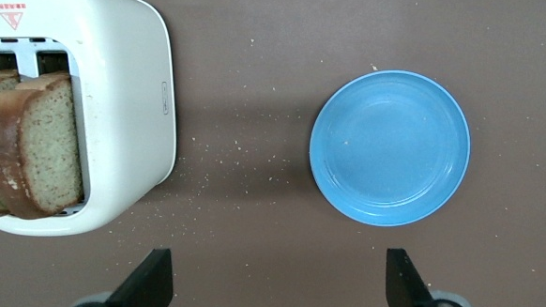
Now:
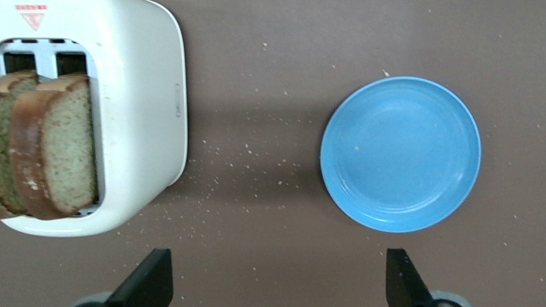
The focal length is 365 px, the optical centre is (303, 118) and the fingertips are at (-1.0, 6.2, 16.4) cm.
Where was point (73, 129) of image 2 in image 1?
[55, 127]
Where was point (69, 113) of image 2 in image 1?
[51, 112]
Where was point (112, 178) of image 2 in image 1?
[96, 177]
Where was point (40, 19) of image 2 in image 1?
[19, 18]
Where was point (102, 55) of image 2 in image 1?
[83, 54]
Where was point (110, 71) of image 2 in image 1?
[92, 70]
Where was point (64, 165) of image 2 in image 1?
[46, 164]
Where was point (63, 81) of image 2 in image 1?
[43, 80]
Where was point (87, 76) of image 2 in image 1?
[69, 75]
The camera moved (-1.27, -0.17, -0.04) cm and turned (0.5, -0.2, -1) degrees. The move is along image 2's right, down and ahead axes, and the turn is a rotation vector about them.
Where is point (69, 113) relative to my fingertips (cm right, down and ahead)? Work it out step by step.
Same point in image 1: (51, 112)
Lens distortion: small, but the parallax is too slight for a reliable depth
Depth ≈ 27.4 cm
Right of the camera = (x - centre x) · depth / focal length = (69 - 303) · 27.4 / 365 = -17.6 cm
Down from the camera = (y - centre y) · depth / focal length = (113 - 118) · 27.4 / 365 = -0.4 cm
Offset = (right, down, depth) - fingertips = (-17.6, -0.4, 27.4) - (-1.0, 6.2, 16.4) = (-16.6, -6.6, 11.0) cm
Between the fingers? no
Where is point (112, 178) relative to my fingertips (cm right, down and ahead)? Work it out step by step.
Same point in image 1: (96, 177)
Lens distortion: small
Without the rotation = (96, 177) rotated by (-0.5, 0.2, 1) degrees = (96, 177)
Shift in x = 96 - 112 = -16 px
Pixels from centre = 96 - 303 = -207 px
Depth = (focal length · move right - pixels from centre · move ahead) / shift = (365 · (-1.27) - (-207) · (-0.04)) / (-16) = (-463.55 - 8.28) / (-16) = -471.83 / (-16) = 29.5 cm
Right of the camera ≈ -15.6 cm
Down from the camera ≈ 4.9 cm
Offset = (right, down, depth) - fingertips = (-15.6, 4.9, 29.5) - (-1.0, 6.2, 16.4) = (-14.6, -1.3, 13.1) cm
Between the fingers? no
